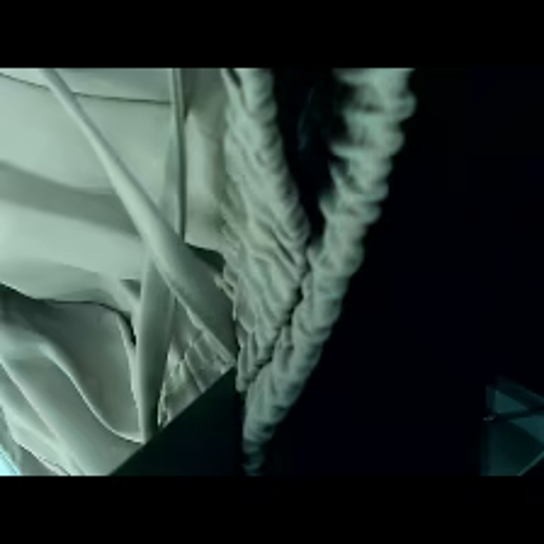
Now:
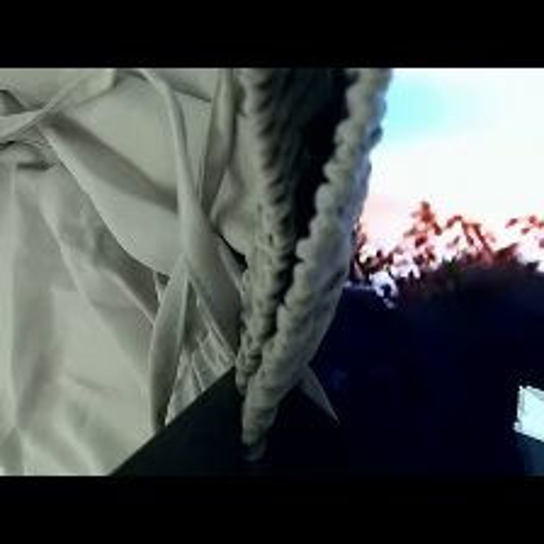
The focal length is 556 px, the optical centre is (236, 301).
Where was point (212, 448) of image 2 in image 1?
on the gripper
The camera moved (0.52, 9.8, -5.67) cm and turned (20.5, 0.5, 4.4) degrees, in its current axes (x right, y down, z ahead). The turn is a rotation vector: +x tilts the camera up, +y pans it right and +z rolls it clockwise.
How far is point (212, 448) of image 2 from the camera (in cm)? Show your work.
In image 1: it moves with the camera, so can't triangulate
Depth: about 11.2 cm
